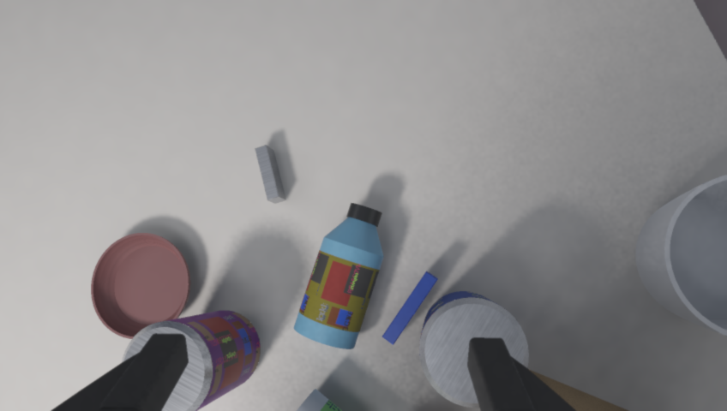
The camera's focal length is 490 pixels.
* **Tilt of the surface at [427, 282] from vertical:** 90°
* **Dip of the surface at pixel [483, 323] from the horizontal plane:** 0°
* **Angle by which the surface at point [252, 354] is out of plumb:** 0°
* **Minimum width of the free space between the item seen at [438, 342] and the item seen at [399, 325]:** 1 centimeter
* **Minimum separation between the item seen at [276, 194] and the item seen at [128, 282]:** 10 centimeters
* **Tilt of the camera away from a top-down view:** 11°
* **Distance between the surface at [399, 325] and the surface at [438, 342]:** 7 centimeters
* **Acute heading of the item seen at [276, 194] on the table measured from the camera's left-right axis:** 75°
